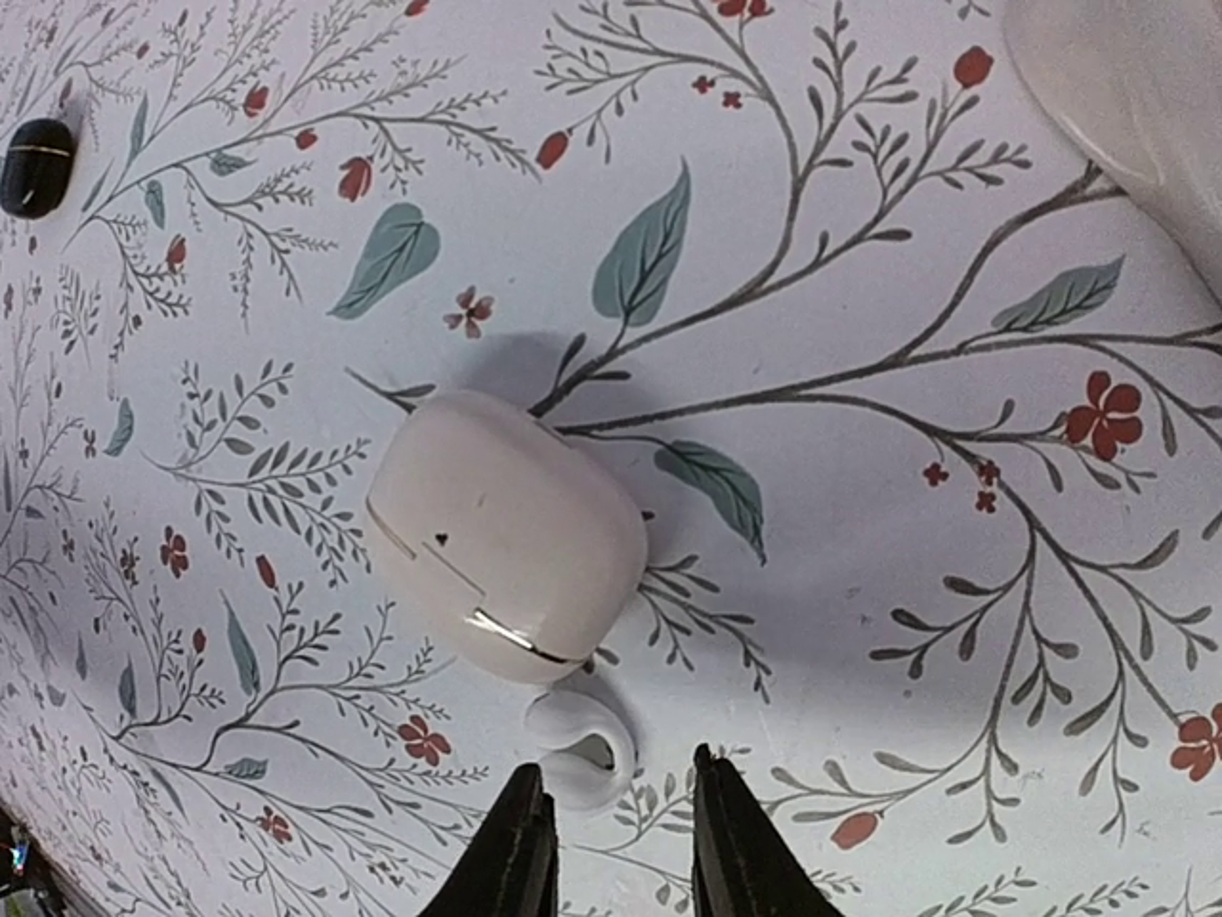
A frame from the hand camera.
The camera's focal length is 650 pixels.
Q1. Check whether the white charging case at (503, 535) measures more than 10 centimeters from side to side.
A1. No.

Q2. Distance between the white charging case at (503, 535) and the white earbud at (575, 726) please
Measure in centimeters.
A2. About 5 centimeters apart.

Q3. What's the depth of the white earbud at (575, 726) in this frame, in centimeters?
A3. About 12 centimeters from the camera.

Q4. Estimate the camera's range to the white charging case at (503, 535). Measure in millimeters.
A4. Estimated at 106 millimeters.

